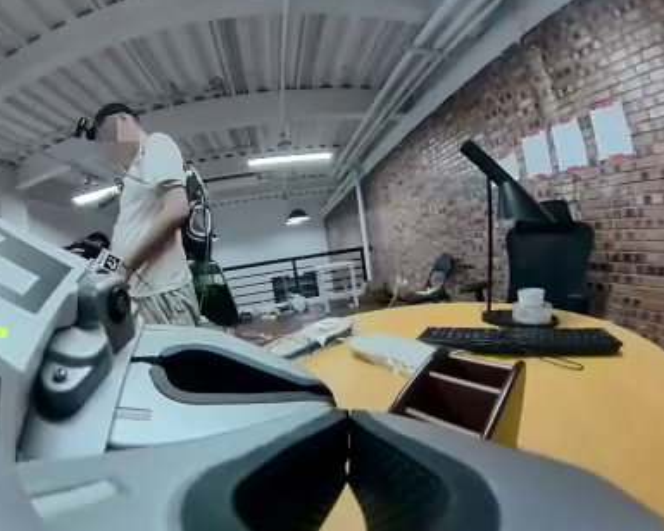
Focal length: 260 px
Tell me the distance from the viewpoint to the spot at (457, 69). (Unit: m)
2.00 m
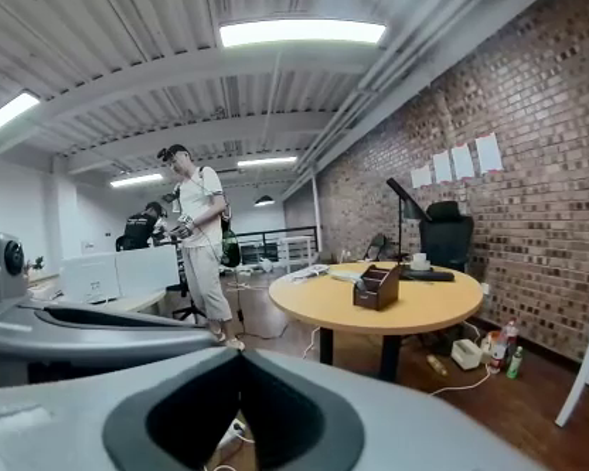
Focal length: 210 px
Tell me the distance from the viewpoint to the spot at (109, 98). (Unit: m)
1.55 m
